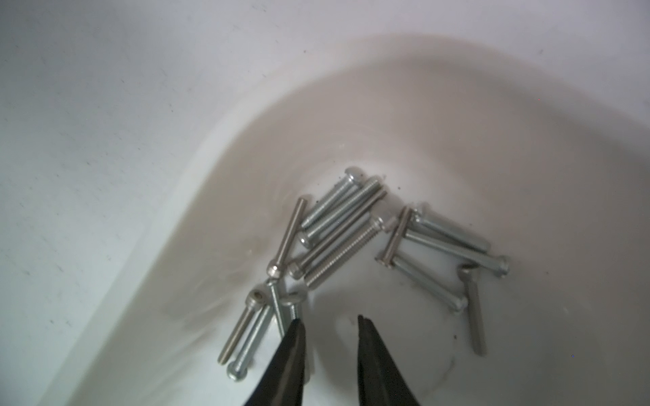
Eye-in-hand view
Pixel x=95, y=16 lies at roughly 13 cm from the camera.
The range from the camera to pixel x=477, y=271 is 10 cm.
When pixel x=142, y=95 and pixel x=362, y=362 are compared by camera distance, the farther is pixel x=142, y=95.
